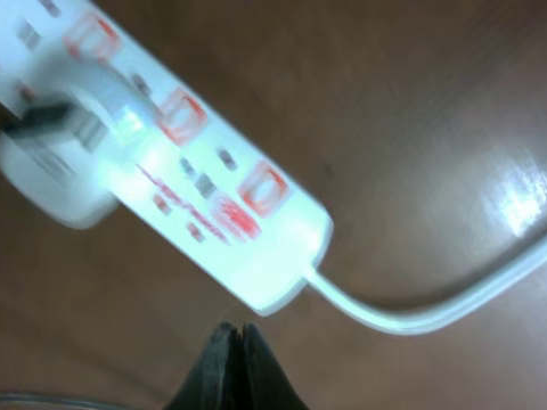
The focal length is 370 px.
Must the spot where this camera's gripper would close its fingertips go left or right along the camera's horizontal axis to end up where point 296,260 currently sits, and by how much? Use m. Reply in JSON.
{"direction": "right", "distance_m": 0.021}

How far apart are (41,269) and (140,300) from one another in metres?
0.066

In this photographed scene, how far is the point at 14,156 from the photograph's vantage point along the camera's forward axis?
0.488ft

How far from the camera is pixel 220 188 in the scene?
188 millimetres

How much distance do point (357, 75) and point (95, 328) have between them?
0.732 feet

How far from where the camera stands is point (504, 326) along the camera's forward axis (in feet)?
0.795

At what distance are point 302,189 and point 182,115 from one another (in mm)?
72

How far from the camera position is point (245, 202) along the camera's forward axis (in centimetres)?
19.1

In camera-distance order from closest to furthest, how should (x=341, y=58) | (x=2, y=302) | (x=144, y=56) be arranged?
(x=144, y=56) → (x=341, y=58) → (x=2, y=302)

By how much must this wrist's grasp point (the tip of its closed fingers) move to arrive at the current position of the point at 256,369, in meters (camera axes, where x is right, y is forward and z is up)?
(0.006, -0.027, 0.004)

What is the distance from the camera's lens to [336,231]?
0.224 metres

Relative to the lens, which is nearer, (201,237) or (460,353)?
(201,237)

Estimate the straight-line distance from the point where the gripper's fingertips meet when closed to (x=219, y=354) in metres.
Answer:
0.022

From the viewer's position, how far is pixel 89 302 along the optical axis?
228 millimetres

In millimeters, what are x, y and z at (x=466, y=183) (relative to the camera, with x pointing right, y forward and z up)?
(110, 221, 12)

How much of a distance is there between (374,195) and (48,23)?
0.636 feet

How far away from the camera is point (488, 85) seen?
8.29 inches

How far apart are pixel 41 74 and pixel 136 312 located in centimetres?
14.8

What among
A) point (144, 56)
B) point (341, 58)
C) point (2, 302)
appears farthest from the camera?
point (2, 302)

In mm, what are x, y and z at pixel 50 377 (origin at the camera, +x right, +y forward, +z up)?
(-152, 238, -118)

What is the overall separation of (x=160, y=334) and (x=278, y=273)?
0.094 m

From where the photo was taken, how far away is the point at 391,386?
0.815 feet

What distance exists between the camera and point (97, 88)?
5.73 inches

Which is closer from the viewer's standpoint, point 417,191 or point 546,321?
point 417,191

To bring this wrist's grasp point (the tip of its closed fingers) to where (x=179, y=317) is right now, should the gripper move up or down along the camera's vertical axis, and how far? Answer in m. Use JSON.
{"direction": "down", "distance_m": 0.037}

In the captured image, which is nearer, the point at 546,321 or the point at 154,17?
the point at 154,17

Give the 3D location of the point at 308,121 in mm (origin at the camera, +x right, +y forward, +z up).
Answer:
(19, 209, 47)
